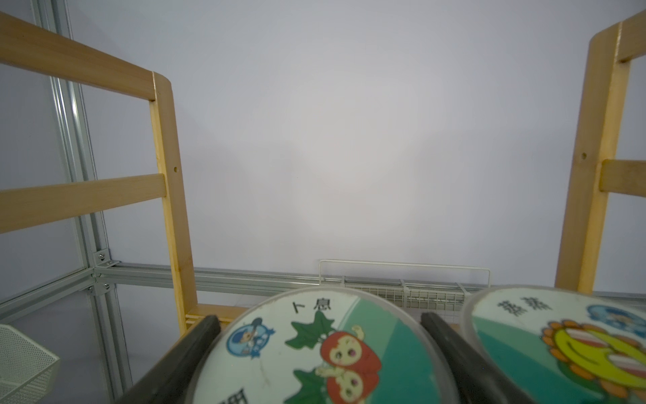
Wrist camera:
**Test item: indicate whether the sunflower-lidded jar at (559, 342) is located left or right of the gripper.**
That's right.

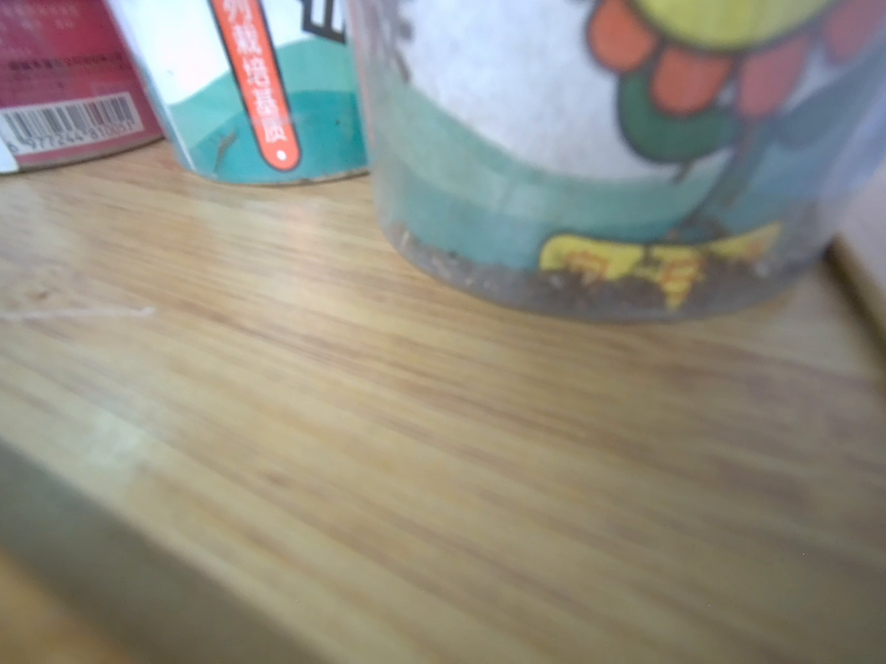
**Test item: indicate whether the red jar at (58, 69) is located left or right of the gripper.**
That's left.

